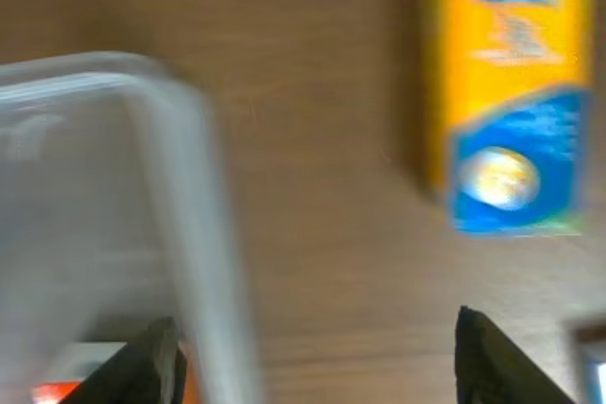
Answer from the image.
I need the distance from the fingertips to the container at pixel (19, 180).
25.3 cm.
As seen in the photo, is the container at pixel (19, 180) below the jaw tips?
No.
